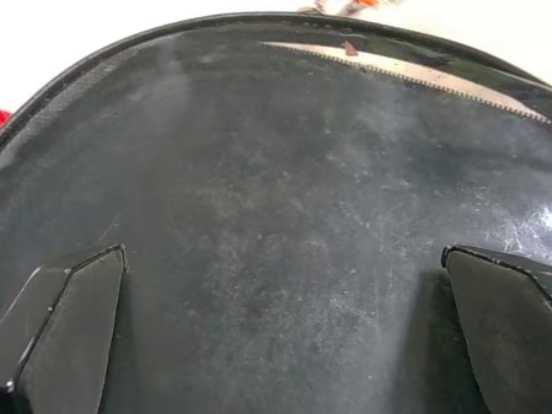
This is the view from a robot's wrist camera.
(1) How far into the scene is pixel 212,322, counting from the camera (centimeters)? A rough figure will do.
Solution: Roughly 10 cm
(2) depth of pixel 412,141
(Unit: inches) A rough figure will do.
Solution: Roughly 5 in
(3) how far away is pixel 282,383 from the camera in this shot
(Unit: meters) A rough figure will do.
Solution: Roughly 0.09 m
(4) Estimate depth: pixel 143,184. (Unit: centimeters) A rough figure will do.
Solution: Roughly 12 cm
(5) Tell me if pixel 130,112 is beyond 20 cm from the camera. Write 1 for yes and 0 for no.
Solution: 0
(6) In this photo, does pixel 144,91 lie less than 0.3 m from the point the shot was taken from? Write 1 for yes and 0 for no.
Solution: 1
